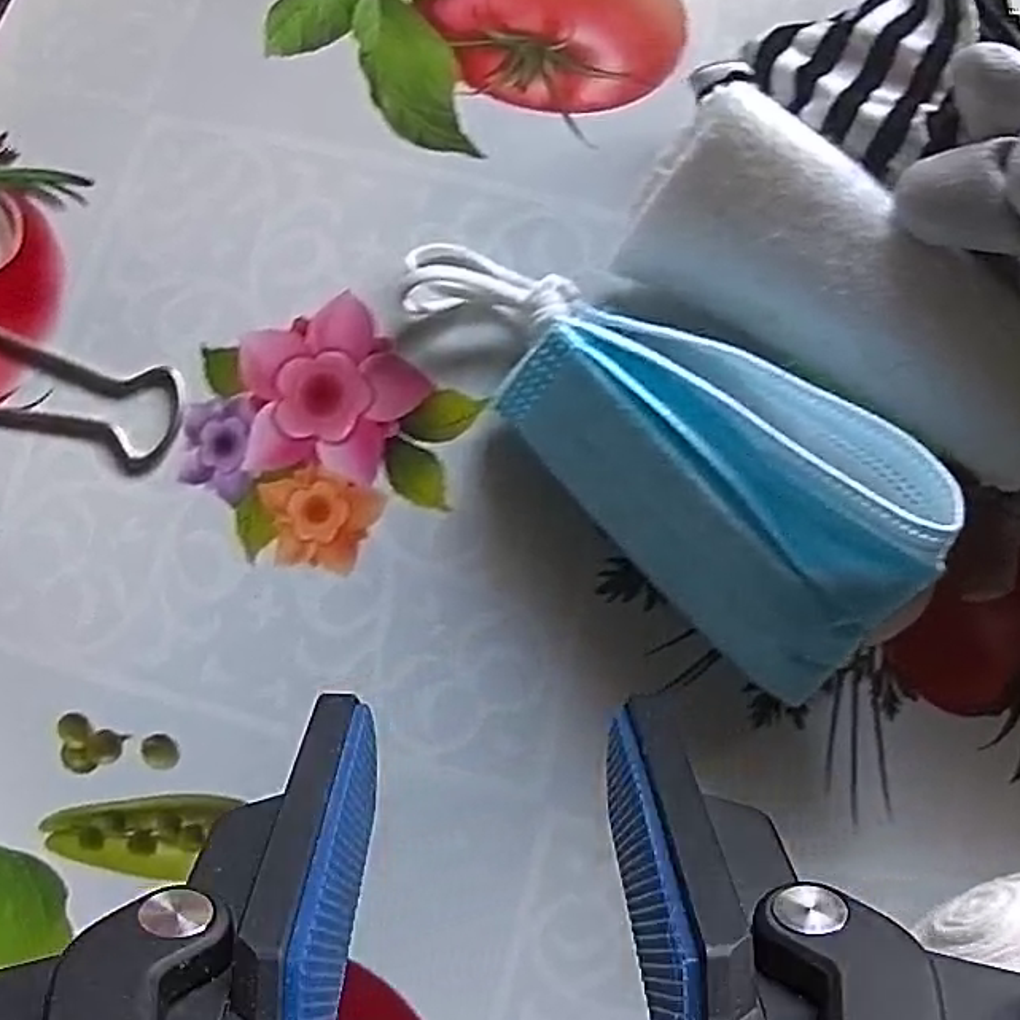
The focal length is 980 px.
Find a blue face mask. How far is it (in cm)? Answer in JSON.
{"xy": [796, 525], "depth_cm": 16.6}
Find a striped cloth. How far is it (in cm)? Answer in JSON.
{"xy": [858, 73], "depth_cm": 18.3}
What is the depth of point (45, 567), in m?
0.187
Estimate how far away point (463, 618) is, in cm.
19.1
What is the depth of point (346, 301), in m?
0.204
